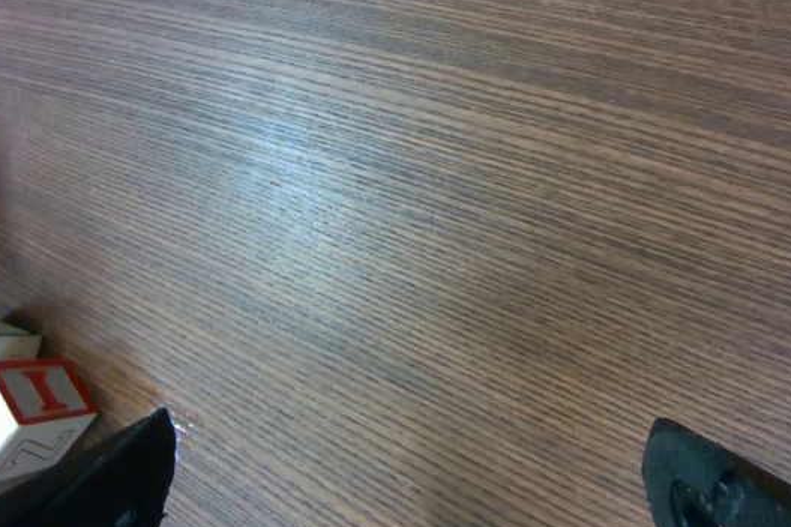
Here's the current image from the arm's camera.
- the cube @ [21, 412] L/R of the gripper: Left.
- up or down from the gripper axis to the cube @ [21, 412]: Down.
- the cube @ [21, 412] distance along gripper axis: 0.05 metres.
